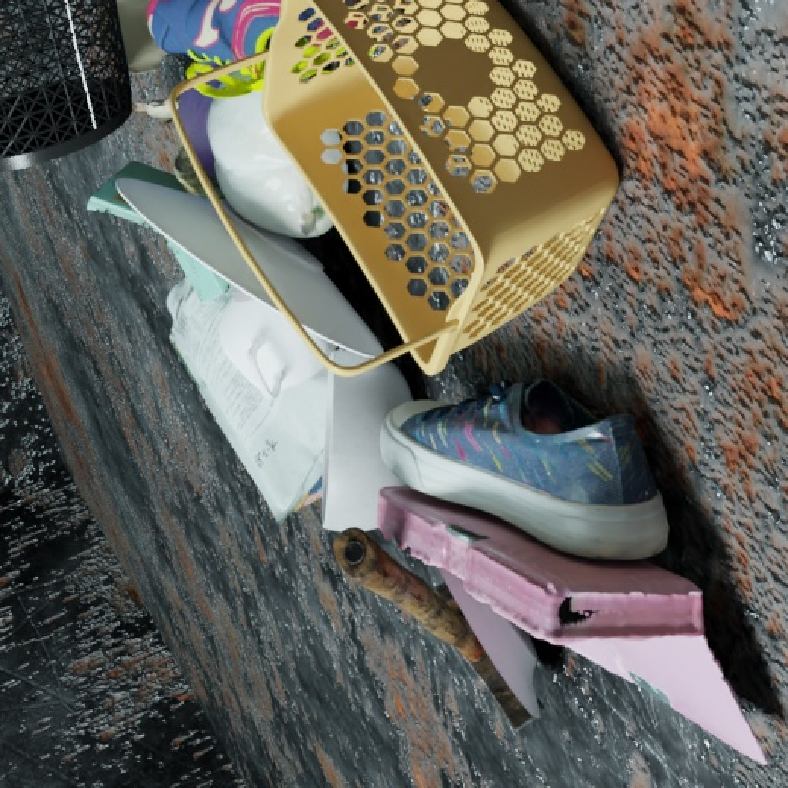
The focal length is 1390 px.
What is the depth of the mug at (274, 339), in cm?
111.2
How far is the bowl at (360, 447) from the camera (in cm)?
101.6
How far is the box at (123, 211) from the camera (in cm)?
117.7
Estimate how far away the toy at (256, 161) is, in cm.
99.8
